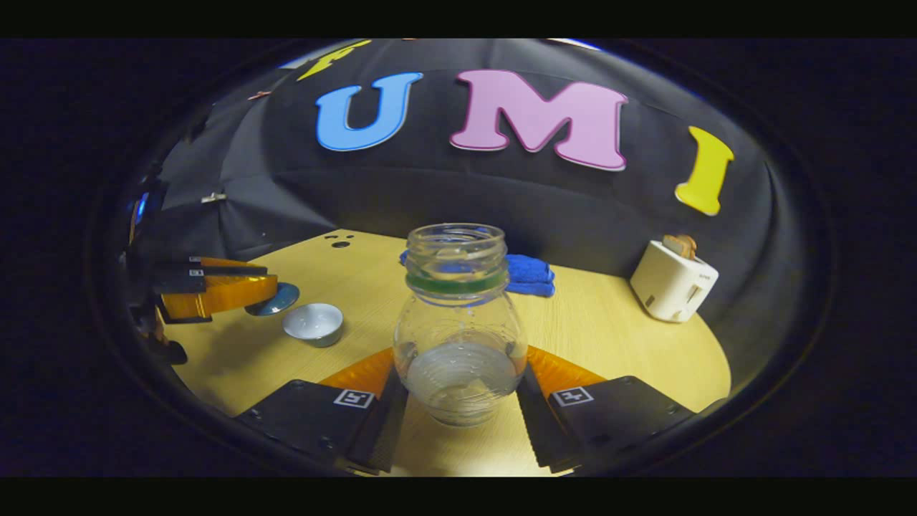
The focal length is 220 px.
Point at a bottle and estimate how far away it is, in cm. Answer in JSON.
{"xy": [460, 341], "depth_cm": 8.6}
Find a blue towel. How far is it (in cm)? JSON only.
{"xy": [536, 285], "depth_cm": 41.5}
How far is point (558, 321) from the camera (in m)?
0.338
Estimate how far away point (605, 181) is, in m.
0.337
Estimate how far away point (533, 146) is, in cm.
34.0
